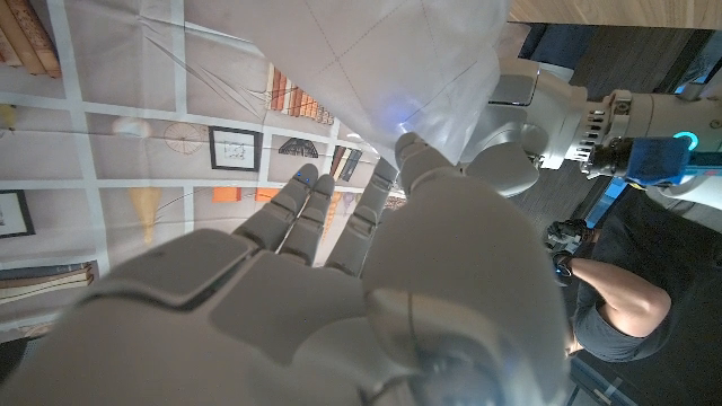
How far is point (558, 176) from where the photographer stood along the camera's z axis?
1.55 m

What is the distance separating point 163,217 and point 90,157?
0.16m

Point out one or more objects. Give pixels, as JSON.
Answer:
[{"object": "pale film", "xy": [395, 68]}]

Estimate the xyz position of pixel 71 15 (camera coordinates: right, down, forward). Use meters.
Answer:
(-0.459, -0.284, 0.393)

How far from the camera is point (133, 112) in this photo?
1.580 feet

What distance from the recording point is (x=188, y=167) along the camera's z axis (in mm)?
572

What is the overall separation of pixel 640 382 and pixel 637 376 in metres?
0.03

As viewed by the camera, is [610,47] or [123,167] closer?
[123,167]

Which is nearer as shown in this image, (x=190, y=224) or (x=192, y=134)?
(x=192, y=134)

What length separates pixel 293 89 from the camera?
61.3 cm

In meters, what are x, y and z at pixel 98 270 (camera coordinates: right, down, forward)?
(-0.612, 0.124, 0.576)

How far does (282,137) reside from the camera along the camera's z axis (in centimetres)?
65.0

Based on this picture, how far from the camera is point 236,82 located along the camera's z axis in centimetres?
54.5

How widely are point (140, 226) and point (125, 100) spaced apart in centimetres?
25.7

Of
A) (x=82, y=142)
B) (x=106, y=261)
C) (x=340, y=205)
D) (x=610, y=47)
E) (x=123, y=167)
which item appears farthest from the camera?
(x=610, y=47)

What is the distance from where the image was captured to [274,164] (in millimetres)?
673

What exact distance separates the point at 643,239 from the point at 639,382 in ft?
3.49

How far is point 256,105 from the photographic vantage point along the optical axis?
585 mm
